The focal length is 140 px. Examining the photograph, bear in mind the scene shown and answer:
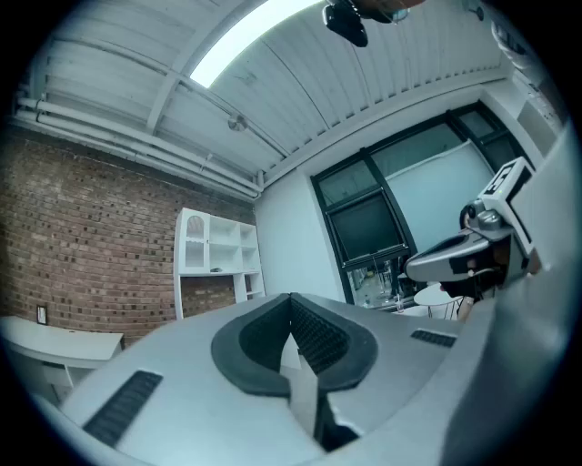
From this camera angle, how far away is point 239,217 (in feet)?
7.018

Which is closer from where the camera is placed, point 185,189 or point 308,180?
point 185,189

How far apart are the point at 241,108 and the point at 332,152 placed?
1.343 metres

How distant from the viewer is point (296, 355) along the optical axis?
118.4 cm

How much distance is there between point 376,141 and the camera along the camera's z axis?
5.460 ft

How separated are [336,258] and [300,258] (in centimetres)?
46.6

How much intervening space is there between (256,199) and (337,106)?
1.994 m

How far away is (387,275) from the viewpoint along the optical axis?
1489 mm

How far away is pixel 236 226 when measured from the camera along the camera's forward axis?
170.2 centimetres

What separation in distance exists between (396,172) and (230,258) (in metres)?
2.498

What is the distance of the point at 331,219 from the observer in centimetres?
195.2

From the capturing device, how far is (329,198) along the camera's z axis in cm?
209.3

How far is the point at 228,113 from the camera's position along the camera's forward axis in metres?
1.236

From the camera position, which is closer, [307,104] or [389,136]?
[307,104]

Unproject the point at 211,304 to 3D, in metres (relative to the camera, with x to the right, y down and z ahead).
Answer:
(-0.887, 0.849, 1.306)

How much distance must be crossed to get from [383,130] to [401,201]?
106.5 cm

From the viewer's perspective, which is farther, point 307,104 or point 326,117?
point 326,117

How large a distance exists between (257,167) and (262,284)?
1.837 meters

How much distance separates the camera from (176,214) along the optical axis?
1323 millimetres

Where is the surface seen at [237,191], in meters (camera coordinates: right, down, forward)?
(-0.832, -0.598, 2.056)

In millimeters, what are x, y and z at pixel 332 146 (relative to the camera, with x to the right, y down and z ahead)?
(600, -1174, 1740)
